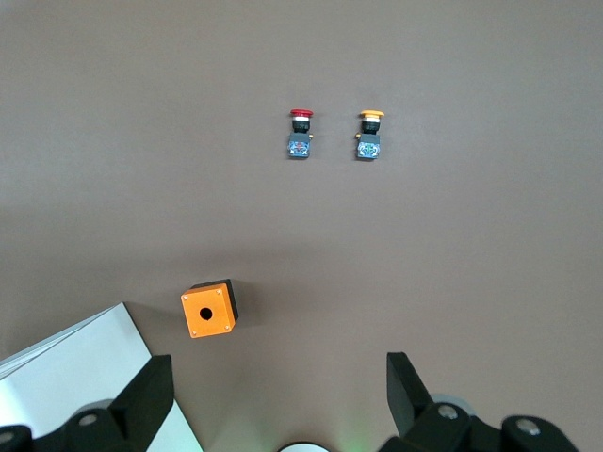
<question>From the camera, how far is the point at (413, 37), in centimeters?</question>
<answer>Close to 59.5 cm.</answer>
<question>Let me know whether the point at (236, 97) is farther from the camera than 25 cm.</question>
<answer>yes</answer>
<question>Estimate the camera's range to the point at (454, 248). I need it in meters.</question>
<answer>Depth: 0.639 m.</answer>
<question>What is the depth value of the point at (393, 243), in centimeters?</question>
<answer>It's about 64.4 cm away.</answer>
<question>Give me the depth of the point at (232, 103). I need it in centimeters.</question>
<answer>The depth is 62.4 cm.</answer>
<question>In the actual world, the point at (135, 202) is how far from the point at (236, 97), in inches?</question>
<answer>Best guess: 10.4 in.</answer>
